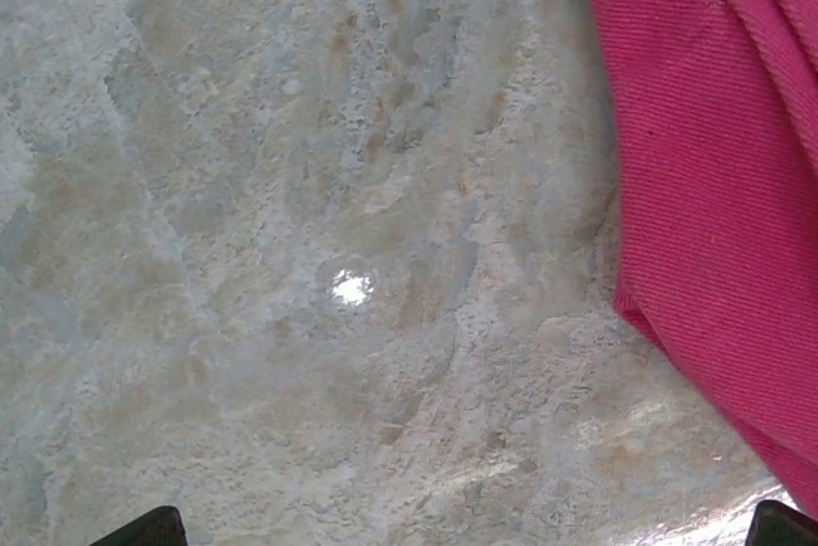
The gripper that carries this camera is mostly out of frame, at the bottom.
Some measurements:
Query: how much further forward from the jaw tips to the red cloth @ 775,93
Tell me briefly.
Result: Estimated 8.2 centimetres.
Query: How much up or down, in tool terms, separates the jaws' aim from the red cloth @ 775,93? Tell me briefly.
Result: Looks like 6.2 centimetres up.
Query: How far laterally do the gripper fingers have to travel to be aligned with the red cloth @ 775,93? Tell me briefly.
Result: Should be 7.5 centimetres right.
